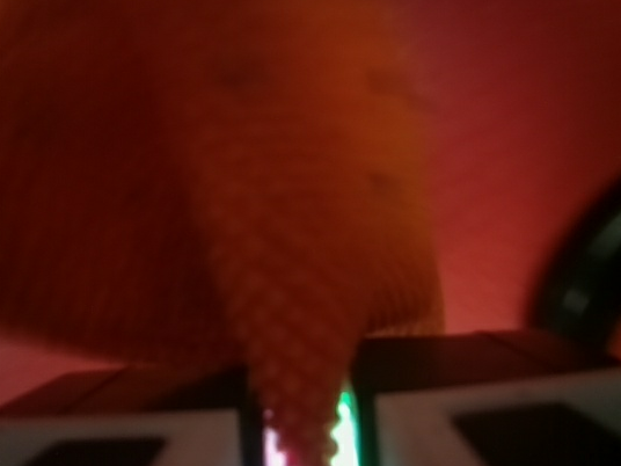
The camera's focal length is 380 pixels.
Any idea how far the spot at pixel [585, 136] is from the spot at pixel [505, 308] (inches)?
Approx. 1.9 inches
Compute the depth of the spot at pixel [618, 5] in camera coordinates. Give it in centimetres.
Approx. 7.6 centimetres
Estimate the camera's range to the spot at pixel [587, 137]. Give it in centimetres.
Approx. 8.9 centimetres
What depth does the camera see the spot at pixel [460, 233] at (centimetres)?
Approx. 9.5 centimetres
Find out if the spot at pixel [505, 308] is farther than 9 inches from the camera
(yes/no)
No
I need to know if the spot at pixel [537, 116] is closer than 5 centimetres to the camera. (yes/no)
No
